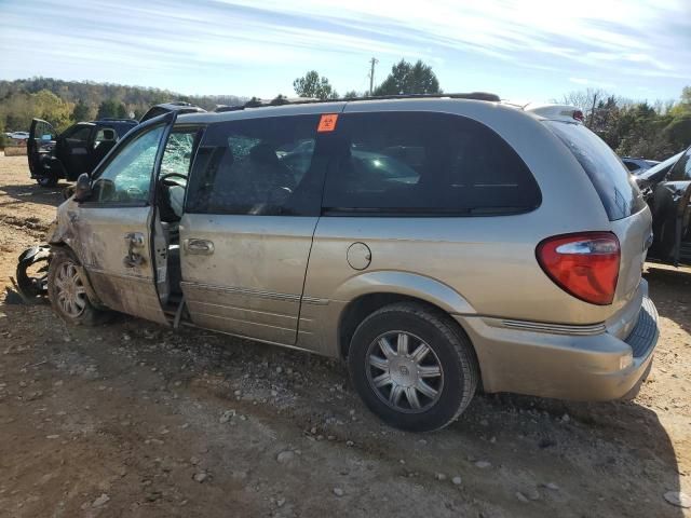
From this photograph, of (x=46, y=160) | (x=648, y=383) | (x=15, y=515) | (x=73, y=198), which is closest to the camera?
(x=15, y=515)

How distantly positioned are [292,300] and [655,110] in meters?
43.8

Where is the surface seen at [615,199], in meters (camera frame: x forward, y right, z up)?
(2.71, 1.44, 0.32)

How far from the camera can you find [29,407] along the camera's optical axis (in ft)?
11.0

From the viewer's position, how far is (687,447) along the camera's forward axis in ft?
9.78

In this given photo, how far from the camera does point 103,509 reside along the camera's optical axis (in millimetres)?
2424

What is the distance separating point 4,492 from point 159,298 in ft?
5.42

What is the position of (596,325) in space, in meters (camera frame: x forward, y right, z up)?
(2.47, 1.22, -0.32)

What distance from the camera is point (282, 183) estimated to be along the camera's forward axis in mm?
3324

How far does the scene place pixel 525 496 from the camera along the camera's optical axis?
2.53 metres

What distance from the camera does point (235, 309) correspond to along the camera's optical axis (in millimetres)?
3564

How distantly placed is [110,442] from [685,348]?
454cm

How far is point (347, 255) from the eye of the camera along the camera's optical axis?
2.97 m

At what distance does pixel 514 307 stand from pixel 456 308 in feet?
0.97

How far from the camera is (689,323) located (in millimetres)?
5000

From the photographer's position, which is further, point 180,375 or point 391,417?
point 180,375

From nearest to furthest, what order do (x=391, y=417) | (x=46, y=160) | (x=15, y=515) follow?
(x=15, y=515)
(x=391, y=417)
(x=46, y=160)

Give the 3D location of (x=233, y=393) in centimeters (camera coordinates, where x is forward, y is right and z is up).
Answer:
(354, -78, -93)

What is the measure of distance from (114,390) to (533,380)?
110 inches

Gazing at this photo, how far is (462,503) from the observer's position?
2484mm

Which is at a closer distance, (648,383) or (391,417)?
(391,417)

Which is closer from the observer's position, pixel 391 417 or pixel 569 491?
pixel 569 491

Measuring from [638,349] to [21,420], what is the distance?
12.1 feet
